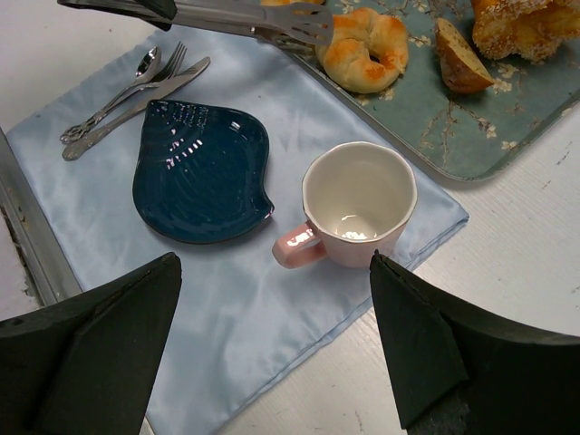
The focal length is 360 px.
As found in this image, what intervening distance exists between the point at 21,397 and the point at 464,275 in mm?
345

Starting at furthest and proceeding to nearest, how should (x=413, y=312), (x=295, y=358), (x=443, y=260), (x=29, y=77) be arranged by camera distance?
(x=29, y=77)
(x=443, y=260)
(x=295, y=358)
(x=413, y=312)

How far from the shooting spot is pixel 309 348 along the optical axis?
0.322 meters

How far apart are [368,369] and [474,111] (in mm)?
297

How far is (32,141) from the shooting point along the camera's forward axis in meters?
0.464

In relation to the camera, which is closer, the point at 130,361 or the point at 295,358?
the point at 130,361

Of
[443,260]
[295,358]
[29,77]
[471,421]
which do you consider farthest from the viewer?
[29,77]

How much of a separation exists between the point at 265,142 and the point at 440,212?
0.637 feet

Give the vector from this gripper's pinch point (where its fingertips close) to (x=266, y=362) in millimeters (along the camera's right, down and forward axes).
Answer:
(-15, 110, 171)

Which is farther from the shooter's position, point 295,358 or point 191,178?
point 191,178

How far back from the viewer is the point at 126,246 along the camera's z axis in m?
0.391

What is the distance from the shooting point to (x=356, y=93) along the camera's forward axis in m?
0.420

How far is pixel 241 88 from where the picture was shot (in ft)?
1.481

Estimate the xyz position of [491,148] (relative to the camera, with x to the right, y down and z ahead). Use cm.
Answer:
(21.3, -7.9, 37.2)

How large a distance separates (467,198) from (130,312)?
0.347 meters

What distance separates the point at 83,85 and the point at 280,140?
299 millimetres

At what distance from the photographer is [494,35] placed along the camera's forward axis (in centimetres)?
36.9

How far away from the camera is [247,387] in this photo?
31.3 centimetres

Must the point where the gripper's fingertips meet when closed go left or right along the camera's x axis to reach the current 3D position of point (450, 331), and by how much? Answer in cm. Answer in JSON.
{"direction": "right", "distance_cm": 4.2}

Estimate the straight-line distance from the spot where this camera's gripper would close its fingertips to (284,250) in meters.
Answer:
0.115

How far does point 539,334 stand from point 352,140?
1.134 feet

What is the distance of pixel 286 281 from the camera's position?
35.2cm

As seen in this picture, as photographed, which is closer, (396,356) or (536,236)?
(396,356)

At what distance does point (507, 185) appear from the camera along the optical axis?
0.359 m

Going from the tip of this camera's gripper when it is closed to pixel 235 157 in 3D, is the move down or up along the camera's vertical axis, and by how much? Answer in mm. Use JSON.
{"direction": "up", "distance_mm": 89}

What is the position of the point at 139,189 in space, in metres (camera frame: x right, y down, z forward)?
(-0.164, -0.036, 0.383)

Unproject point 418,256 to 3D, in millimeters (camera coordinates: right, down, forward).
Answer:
(123, 33, 339)
